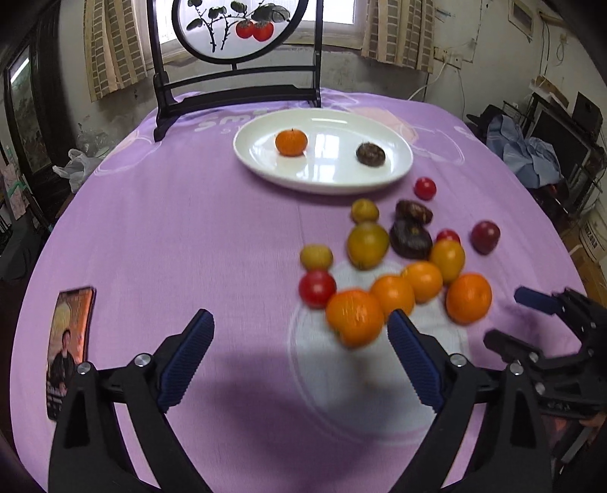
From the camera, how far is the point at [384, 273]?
That's 0.203 metres.
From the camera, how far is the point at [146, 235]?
That's 0.225 metres.
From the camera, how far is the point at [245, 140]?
That's 0.309 metres.
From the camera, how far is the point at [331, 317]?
That's 0.149 metres.
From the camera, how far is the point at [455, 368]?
That's 0.062 metres.
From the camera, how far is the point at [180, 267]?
That's 0.202 metres.
